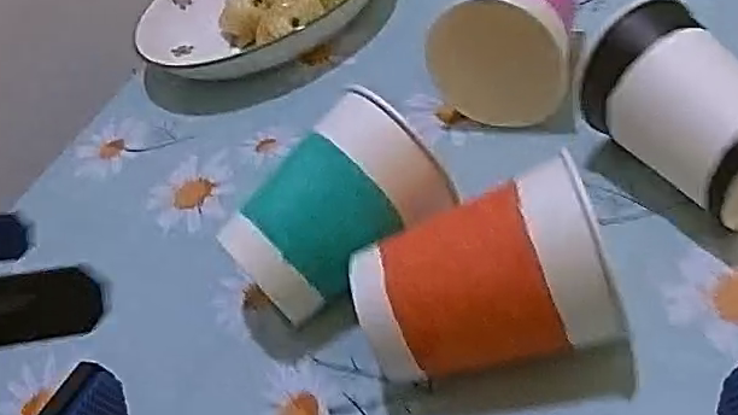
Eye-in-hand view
- For someone standing opposite the camera and facing it, is the black-banded white cup located at column 663, row 88 to their left or right of the teal-banded cup located at column 362, row 175?
- Left
- In a pixel editor, which arrow, left or right, would you hold to drag a marker placed on the pink cup located at column 502, row 44 over to the black-banded white cup located at column 663, row 88?
- Right
- Subtracting the camera distance of the orange-banded cup located at column 509, row 279 from that of the pink cup located at column 502, row 44, is the result positive or negative?
- Positive
- If the photo is cropped starting at the lower edge, would the black-banded white cup located at column 663, row 88 be removed before the teal-banded cup located at column 362, row 175?
- No
- The pink cup located at column 502, row 44 would end up on which side, right or left, if the picture were turned through 360°?
- Right
- Gust hitting the orange-banded cup located at column 509, row 279 on its outward-facing side: would it move right or left in the photo?
- Left
